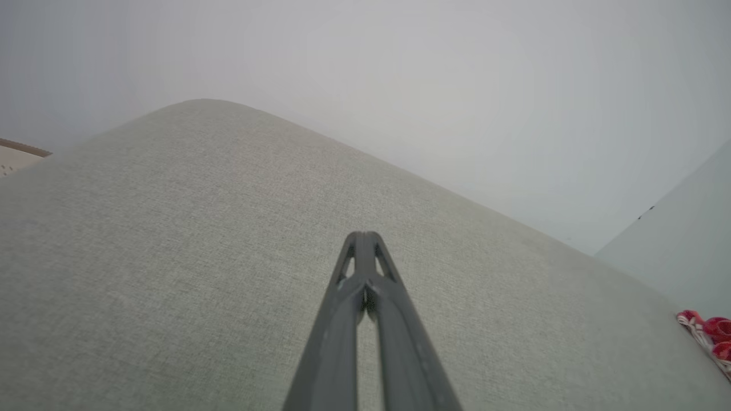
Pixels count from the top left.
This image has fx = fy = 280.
Are the camera and point (209, 156) less than 10 cm apart? Answer yes or no.
No.
Say how far point (563, 292) is from point (449, 273). Answer in a sentence.
My estimate is 16.1 cm.
what is distance of point (252, 331) to the camera
Tell me briefly.
Around 18.1 cm.
